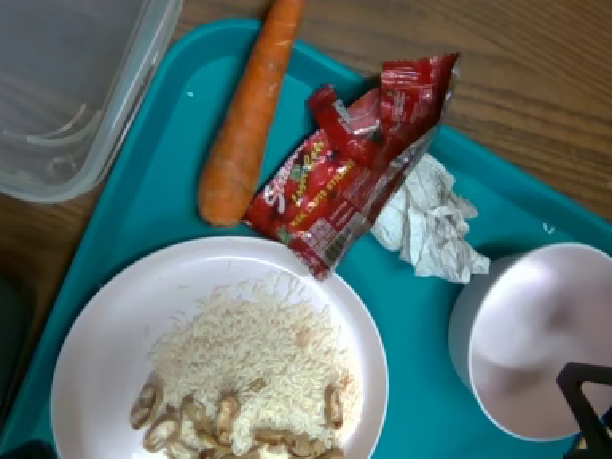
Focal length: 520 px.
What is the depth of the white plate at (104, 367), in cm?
29.0
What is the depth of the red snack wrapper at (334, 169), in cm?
25.8
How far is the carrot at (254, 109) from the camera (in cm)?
26.0
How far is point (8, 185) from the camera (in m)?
0.255
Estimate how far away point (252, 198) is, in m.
0.275
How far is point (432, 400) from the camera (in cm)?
34.3
